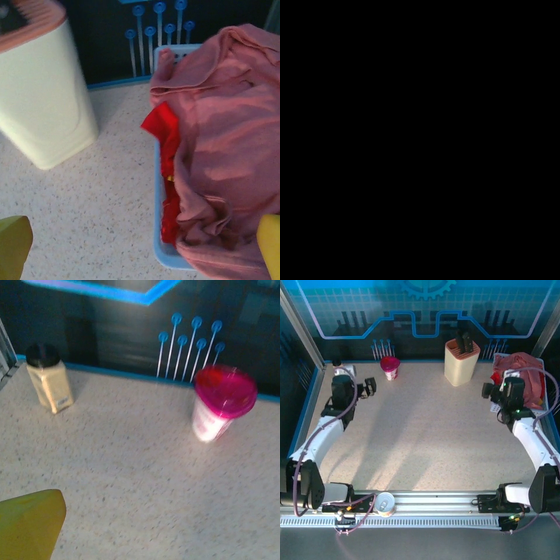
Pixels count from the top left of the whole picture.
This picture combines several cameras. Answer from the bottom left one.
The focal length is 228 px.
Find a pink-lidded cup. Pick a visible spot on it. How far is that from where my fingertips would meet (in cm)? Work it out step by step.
Where the fingertips would meet: pixel (176, 503), depth ≈ 9.3 cm
Pink-lidded cup: pixel (223, 399), depth ≈ 31.1 cm
Forward = object depth - fingertip depth = 31.1 - 9.3 = 21.8 cm
Right of the fingertips ≈ 6.7 cm
Down from the fingertips ≈ -6.1 cm
Straight-line distance = √(forward² + right² + down²) = √(21.8² + 6.7² + (-6.1)²) = 23.6 cm
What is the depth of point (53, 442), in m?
0.345
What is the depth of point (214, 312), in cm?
38.6
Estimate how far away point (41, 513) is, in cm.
7.9
